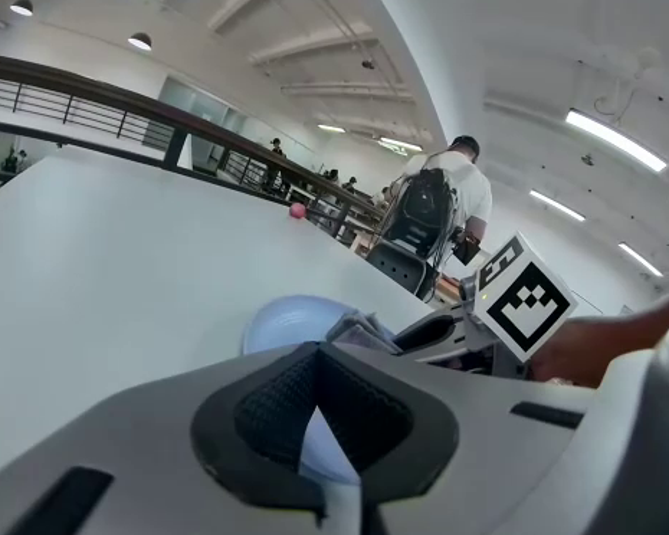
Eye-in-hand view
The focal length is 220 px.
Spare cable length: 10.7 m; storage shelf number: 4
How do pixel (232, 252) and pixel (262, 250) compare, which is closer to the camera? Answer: Pixel (232, 252)
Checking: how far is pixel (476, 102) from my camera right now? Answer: About 244 centimeters
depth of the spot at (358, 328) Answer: About 23 centimeters
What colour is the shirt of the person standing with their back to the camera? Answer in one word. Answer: White
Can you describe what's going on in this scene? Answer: A gripper is held over a white table with a light blue plate, while a second gripper carrying a black-and-white marker cube holds a grey cloth near it. Behind the table, a person with a black backpack stands facing away, and a few other people are visible further back beyond a dark railing. The room is bright, with white walls and long ceiling lights.
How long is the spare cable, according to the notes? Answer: 10.7 m
